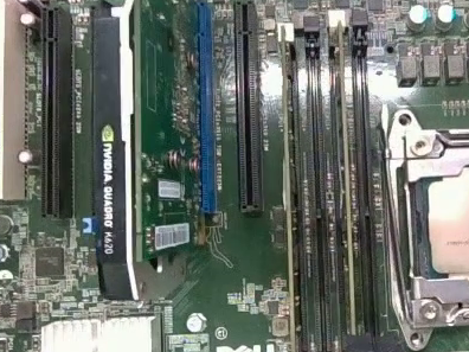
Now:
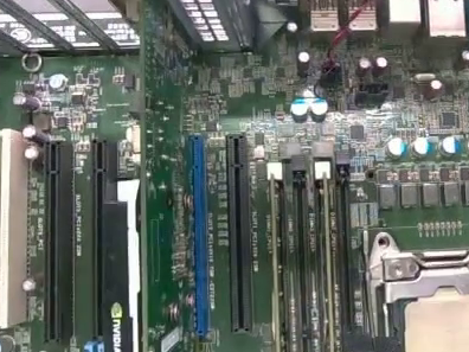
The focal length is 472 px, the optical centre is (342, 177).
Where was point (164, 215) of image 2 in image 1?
[162, 48]
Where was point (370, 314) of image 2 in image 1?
[389, 198]
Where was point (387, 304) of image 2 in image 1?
[409, 183]
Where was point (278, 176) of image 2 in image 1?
[290, 37]
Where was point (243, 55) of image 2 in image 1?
out of view
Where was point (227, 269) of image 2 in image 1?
[235, 145]
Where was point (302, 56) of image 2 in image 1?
out of view
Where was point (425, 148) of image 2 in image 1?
[450, 17]
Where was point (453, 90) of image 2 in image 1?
out of view
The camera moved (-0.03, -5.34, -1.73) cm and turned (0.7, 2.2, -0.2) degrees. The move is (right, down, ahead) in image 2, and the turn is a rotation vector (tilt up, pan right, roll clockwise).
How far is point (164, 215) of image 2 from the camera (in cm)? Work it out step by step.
Match in image 1: (162, 48)
Lens distortion: small
With the camera's turn undone = (162, 48) rotated by (-0.7, -2.2, 0.2) degrees = (142, 52)
Shift in y = 52 - 215 = -163 px
Pixels from centre = 52 - 177 = -125 px
Depth = (focal length * move down - pixels from centre * move ahead) / shift = (472 * (-5.34) - (-125) * (-1.73)) / (-163) = (-2520.48 - 216.25) / (-163) = -2736.73 / (-163) = 16.8 cm
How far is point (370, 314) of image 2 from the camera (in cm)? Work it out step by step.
Match in image 1: (389, 198)
Lens distortion: small
With the camera's turn undone = (389, 198) rotated by (-0.7, -2.2, 0.2) degrees = (371, 204)
Shift in y = 204 - 314 = -110 px
Pixels from centre = 204 - 177 = 27 px
Depth = (focal length * move down - pixels from centre * move ahead) / shift = (472 * (-5.34) - 27 * (-1.73)) / (-110) = (-2520.48 - (-46.71)) / (-110) = -2473.77 / (-110) = 22.5 cm
